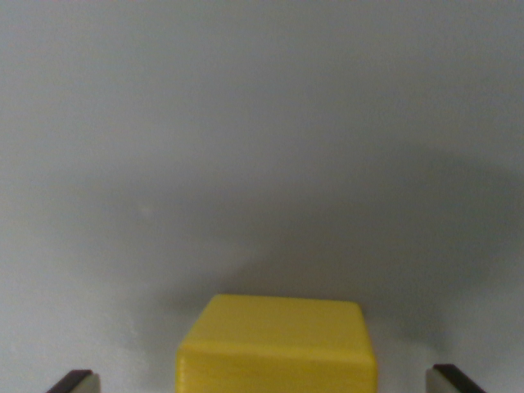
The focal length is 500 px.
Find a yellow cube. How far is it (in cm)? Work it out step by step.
Pixel: (250, 344)
Edges: (181, 343), (370, 343)
Apparent span = 370 - 181 = 189 px
Actual span ≈ 4.4 cm
Distance from the camera = focal length · actual span / apparent span = 500 · 4.4 / 189 = 11.6 cm
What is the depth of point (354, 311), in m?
0.141
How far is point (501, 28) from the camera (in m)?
0.143
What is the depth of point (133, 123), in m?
0.154
